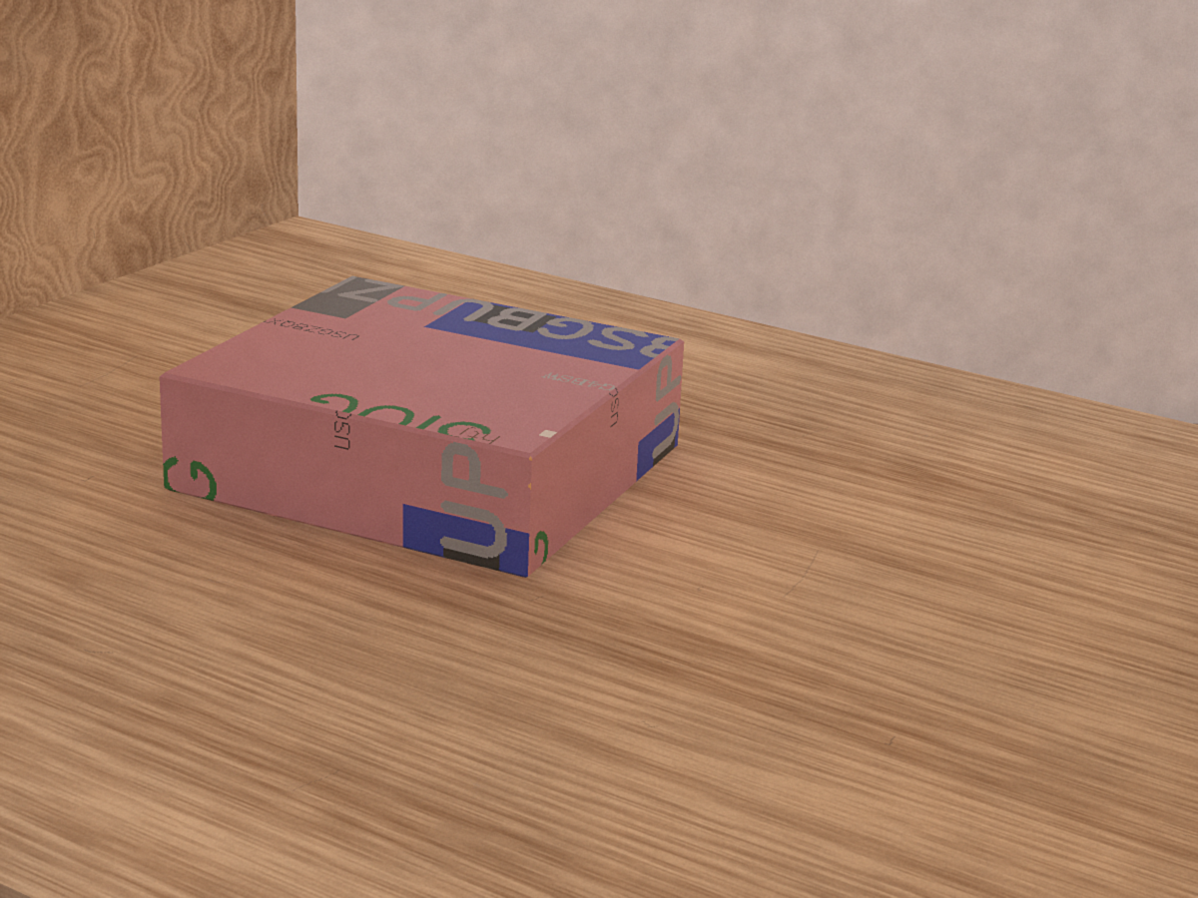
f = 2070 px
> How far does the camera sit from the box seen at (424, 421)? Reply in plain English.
I'd estimate 0.41 m.
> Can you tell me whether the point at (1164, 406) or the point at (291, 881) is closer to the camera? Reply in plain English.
The point at (291, 881) is closest.
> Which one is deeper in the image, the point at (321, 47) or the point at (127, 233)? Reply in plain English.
That's the point at (321, 47).
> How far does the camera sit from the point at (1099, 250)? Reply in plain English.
3.20 m.
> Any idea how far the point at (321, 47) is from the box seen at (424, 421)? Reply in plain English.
Just about 2.79 m.
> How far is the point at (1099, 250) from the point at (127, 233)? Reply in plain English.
Around 2.79 m.
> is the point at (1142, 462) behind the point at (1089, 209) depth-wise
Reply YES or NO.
NO
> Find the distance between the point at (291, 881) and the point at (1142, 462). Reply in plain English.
Approximately 0.25 m.
